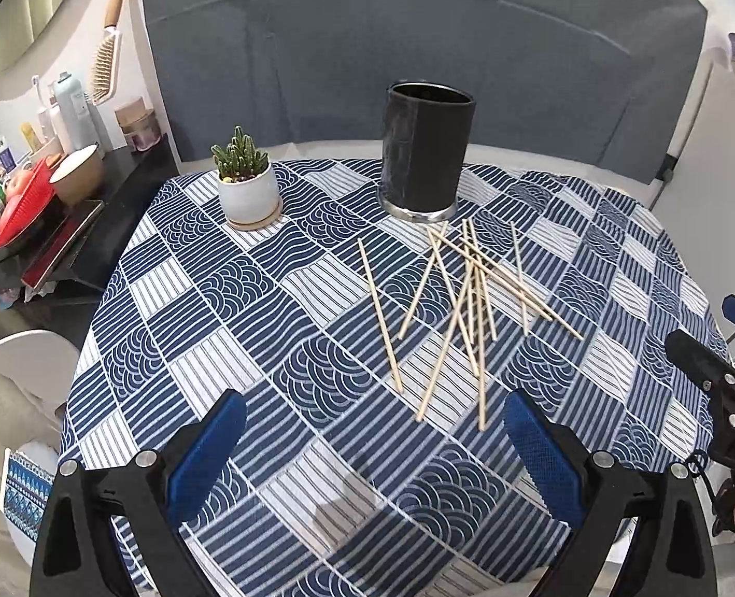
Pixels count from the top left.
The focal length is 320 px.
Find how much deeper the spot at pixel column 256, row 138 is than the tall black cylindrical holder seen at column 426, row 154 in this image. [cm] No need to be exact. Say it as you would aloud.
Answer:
Eighteen centimetres
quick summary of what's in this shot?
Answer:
A table with a navy and white patterned cloth holds a small potted succulent, a tall black container and a loose pile of thin wooden sticks, with gripper fingers in front.
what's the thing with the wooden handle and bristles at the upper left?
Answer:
A hairbrush.
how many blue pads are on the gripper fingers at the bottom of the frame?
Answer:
There are two blue pads.
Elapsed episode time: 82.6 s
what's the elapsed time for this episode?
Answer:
The elapsed episode time is 82.6 s.
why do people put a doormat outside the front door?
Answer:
It lets people wipe dirt and water off their shoes before coming in.
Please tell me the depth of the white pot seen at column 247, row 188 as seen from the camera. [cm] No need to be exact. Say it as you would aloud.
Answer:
Thirty-four centimetres
